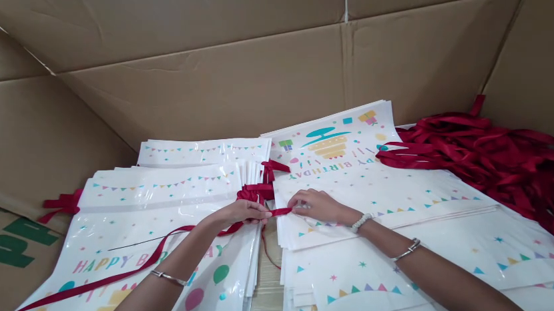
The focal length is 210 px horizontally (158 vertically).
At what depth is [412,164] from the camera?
510 mm

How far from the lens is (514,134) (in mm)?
427

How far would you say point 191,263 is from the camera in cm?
33.2

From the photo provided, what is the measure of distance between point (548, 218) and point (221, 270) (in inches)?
23.51

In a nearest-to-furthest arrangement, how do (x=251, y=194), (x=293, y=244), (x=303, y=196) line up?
(x=293, y=244) → (x=303, y=196) → (x=251, y=194)

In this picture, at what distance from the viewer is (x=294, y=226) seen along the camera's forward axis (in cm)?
40.4

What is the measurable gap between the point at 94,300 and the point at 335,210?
19.16 inches

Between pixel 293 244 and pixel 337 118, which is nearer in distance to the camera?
pixel 293 244

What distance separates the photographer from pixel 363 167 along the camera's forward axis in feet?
1.80

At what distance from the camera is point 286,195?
50.4 cm

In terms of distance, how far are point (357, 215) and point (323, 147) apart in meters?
0.37

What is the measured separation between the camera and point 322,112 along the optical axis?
0.63 meters

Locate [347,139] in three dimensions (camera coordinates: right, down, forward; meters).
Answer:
(0.224, -0.065, 0.653)

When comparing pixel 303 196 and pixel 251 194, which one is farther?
pixel 251 194

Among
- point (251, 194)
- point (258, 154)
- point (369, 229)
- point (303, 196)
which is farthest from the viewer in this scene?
point (258, 154)

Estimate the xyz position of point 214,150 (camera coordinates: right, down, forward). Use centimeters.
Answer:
(-18.6, -1.7, 65.0)

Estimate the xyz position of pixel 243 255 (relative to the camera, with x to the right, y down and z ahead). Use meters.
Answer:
(-0.064, 0.257, 0.396)

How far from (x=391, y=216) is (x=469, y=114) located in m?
0.48

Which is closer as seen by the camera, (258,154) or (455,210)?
(455,210)

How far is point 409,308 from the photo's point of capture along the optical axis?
0.857 ft

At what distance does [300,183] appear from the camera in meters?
0.54

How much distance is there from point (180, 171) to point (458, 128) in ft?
2.52

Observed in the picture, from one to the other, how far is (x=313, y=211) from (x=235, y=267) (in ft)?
0.64
